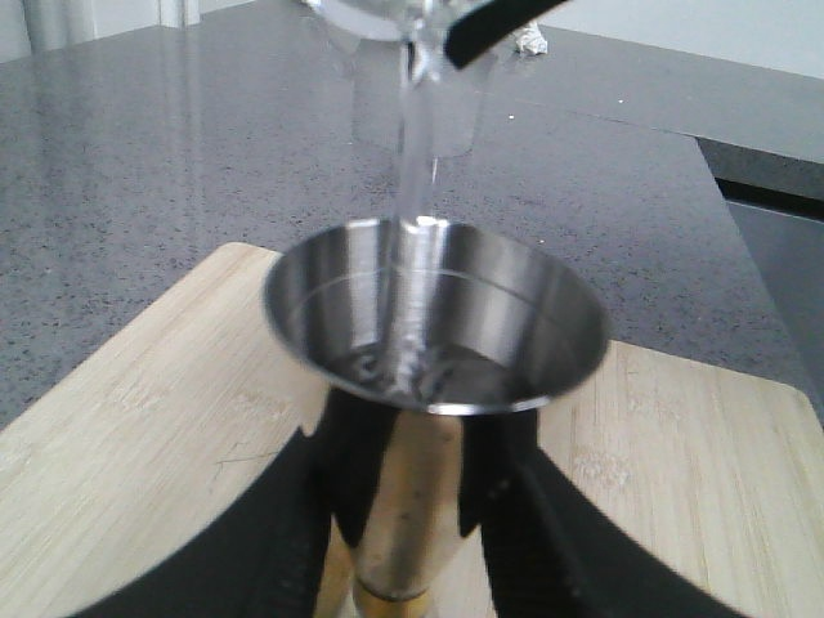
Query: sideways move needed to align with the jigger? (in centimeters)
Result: 0.6cm to the right
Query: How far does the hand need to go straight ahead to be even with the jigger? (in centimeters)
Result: 0.6cm
